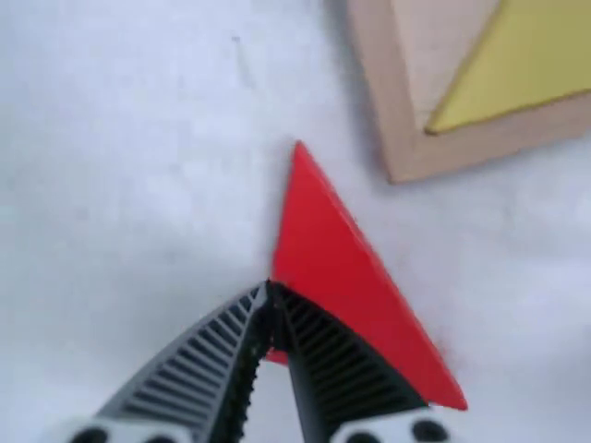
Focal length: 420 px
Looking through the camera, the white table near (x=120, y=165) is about 11 centimetres away.
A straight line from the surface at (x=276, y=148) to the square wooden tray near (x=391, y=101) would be 3 centimetres long.
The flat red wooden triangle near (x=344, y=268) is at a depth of 11 centimetres.
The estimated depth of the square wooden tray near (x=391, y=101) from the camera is 10 centimetres.
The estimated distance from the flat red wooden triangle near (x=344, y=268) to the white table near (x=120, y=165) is 7 centimetres.
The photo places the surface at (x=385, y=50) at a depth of 10 centimetres.
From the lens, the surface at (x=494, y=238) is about 12 centimetres away.
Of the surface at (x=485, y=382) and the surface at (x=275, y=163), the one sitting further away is the surface at (x=485, y=382).
